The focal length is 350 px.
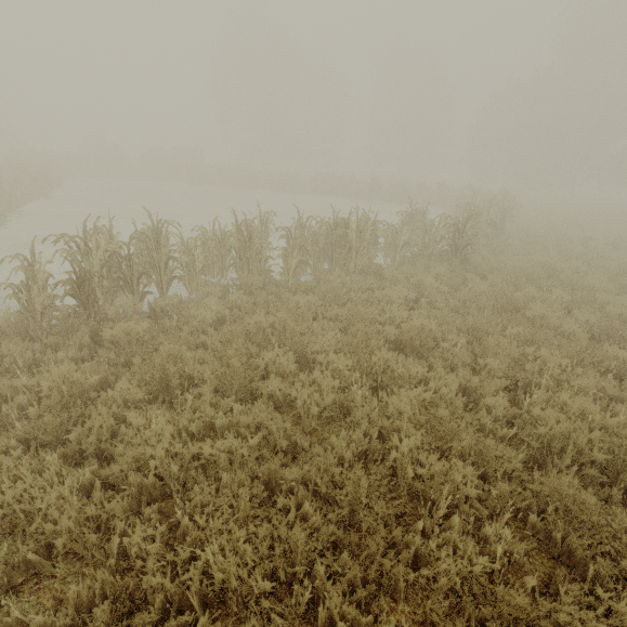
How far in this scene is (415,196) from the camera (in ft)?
88.9

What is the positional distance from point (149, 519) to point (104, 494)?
2.30 feet

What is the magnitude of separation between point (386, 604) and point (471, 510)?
1158 mm

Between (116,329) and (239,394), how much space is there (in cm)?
227

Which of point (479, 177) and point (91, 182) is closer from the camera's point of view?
point (91, 182)

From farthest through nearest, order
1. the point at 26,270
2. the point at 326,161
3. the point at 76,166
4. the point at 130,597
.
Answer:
the point at 326,161 > the point at 76,166 > the point at 26,270 > the point at 130,597

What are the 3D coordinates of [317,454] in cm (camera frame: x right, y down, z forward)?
(5, 141, 346)

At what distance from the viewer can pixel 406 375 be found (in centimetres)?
503

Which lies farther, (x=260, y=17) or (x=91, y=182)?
(x=260, y=17)

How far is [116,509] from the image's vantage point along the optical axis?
307cm

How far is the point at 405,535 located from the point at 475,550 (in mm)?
581

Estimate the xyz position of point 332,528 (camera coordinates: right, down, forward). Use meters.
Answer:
(0.16, 1.79, 2.85)

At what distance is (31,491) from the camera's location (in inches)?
119

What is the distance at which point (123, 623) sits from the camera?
7.89ft

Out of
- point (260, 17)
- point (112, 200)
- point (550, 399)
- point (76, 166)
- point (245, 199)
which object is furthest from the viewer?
point (260, 17)

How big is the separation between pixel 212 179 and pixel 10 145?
3070 cm

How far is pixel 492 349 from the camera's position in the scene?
5770mm

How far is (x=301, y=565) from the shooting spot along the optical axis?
2845mm

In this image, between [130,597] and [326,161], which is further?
[326,161]
